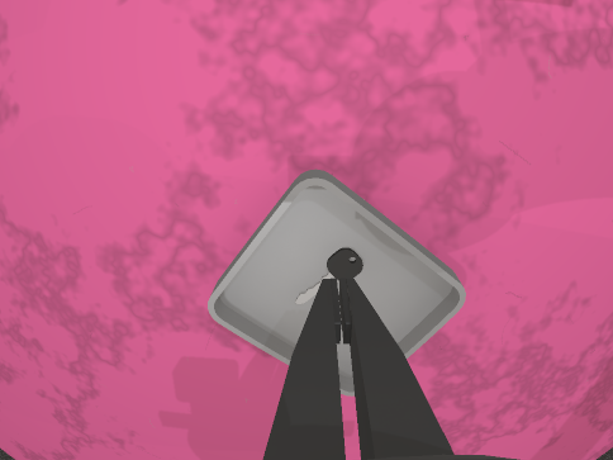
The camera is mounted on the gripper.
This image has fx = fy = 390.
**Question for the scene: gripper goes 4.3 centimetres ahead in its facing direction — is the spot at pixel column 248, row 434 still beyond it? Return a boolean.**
True

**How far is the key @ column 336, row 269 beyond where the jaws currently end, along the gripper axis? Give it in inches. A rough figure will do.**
2 inches forward.

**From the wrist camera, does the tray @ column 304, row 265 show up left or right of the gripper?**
My answer: left.

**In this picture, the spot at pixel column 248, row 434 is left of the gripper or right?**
Left, that's it.

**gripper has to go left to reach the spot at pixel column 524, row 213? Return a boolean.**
False

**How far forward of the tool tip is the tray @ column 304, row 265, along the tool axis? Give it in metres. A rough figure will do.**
The tray @ column 304, row 265: 0.06 metres.

